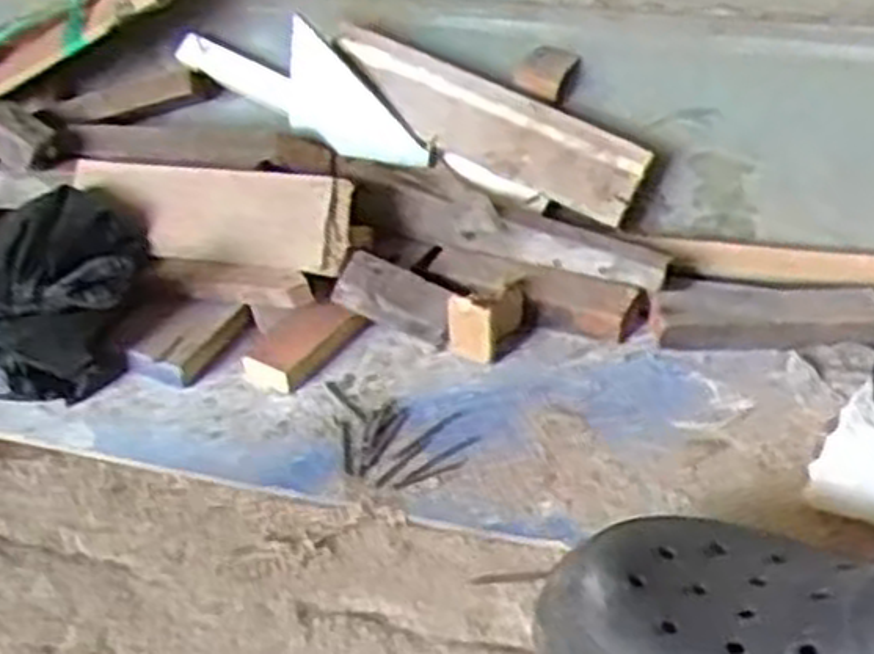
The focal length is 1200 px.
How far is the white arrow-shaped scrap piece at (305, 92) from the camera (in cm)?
78.1
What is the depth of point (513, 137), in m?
0.750
